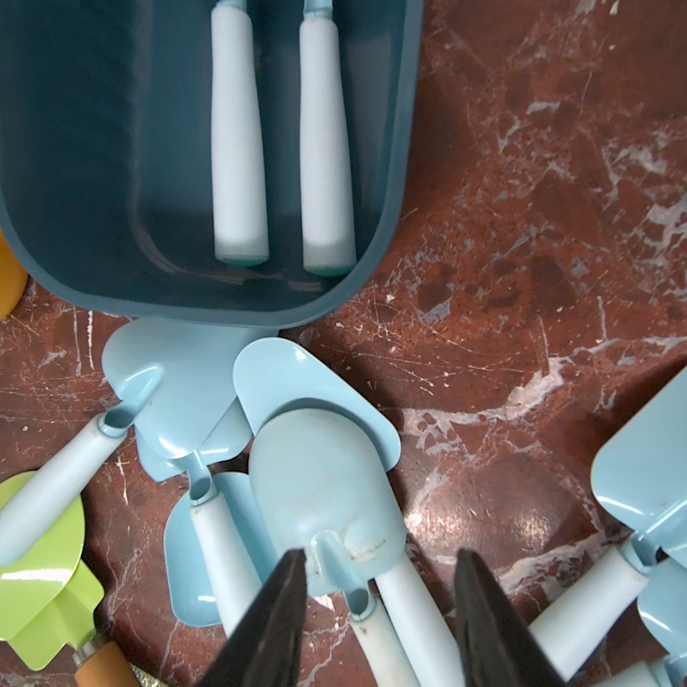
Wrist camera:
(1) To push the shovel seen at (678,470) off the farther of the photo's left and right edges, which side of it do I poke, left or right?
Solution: right
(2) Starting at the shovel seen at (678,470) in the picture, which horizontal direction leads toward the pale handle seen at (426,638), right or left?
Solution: left
